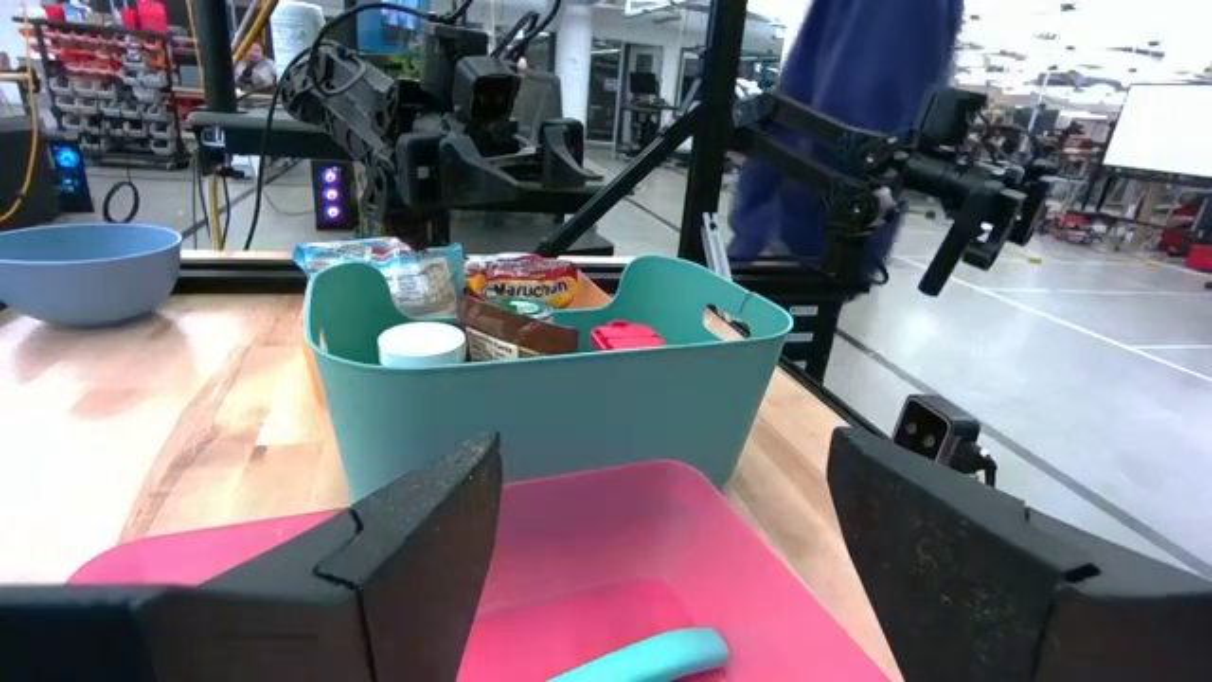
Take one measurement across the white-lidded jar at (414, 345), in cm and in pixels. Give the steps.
True size ≈ 4.5 cm
Endpoints: (377, 345), (466, 345)
Size in pixels = 466 − 377 = 89 px
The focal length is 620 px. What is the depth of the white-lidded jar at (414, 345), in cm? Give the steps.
Depth = focal length × true size / size in pixels = 620 × 4.5 / 89 = 31.3 cm
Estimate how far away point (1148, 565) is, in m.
0.061
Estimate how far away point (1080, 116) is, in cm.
412.8
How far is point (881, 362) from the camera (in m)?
3.039
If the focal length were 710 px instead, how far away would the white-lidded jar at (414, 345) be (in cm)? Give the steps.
Depth = focal length × true size / size in pixels = 710 × 4.5 / 89 = 35.9 cm
